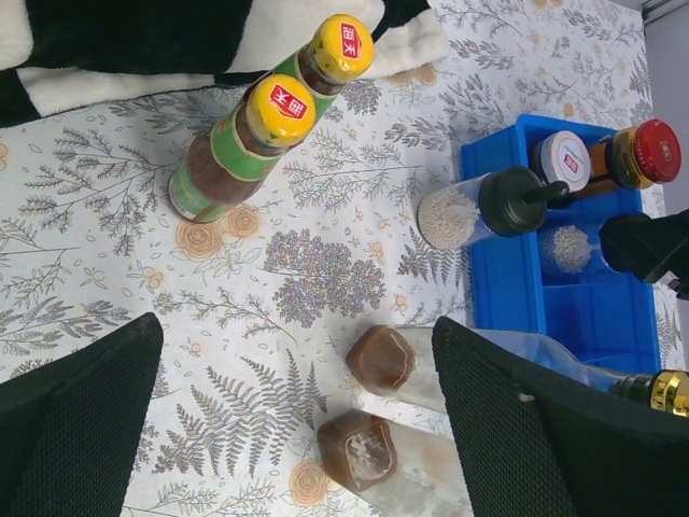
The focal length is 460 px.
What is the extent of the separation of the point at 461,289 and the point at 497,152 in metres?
0.15

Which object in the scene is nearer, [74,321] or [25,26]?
[25,26]

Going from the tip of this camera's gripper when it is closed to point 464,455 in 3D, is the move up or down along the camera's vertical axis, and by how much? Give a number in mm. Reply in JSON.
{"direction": "down", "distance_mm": 31}

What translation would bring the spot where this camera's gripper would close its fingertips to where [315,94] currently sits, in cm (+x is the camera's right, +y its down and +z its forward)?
(-0.2, -11.5, 11.9)

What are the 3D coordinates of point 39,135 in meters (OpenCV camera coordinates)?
(-0.228, -0.092, 0.325)

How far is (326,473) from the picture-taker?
41.0 cm

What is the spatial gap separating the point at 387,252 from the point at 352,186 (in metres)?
0.07

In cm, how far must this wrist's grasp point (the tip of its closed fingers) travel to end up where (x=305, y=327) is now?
27.6

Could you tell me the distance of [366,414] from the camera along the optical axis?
1.376 ft

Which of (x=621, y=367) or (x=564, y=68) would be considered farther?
(x=564, y=68)

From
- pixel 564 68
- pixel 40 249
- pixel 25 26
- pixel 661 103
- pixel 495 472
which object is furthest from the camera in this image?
pixel 661 103

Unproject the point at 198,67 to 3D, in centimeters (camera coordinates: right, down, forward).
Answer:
(-11.4, -14.9, 35.3)

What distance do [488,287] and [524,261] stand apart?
0.06 m

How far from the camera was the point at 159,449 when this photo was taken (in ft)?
1.13

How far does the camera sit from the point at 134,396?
118 mm

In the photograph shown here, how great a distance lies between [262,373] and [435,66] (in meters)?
0.39

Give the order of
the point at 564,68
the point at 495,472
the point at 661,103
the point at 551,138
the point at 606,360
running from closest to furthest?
the point at 495,472, the point at 551,138, the point at 606,360, the point at 564,68, the point at 661,103

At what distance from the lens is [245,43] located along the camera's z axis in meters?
0.35

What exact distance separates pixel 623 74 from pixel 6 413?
0.88 metres

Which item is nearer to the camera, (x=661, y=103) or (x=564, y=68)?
(x=564, y=68)

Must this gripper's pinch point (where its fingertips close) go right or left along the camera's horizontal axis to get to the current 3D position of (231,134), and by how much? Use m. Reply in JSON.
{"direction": "left", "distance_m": 0.045}

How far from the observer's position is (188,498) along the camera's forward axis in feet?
1.16

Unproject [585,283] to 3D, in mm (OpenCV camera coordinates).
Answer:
(300, 32, 605)

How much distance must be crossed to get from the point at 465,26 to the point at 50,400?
0.61 meters

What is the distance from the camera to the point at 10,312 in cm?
30.4

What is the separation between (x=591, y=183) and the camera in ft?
1.74

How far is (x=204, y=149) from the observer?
0.896 feet
